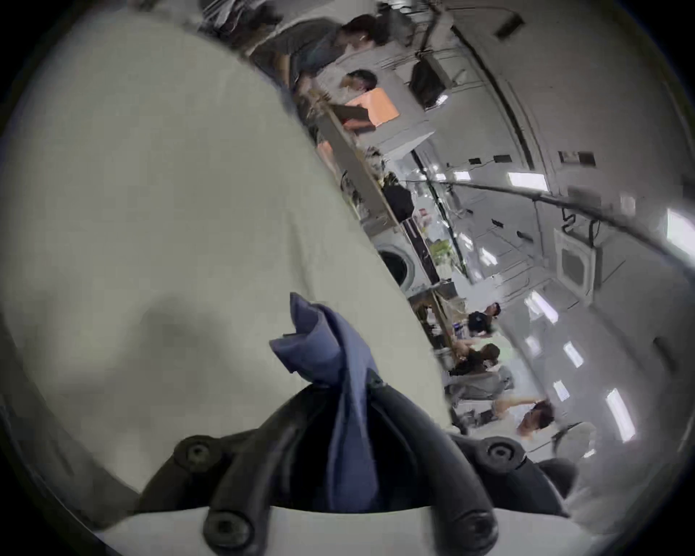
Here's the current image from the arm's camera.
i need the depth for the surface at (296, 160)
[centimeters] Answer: 63.4 centimeters
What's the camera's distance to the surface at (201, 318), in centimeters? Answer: 15.8 centimeters
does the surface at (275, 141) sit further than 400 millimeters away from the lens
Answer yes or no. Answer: yes
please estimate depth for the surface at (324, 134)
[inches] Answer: 41.1 inches
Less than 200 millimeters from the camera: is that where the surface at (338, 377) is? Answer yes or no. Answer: yes
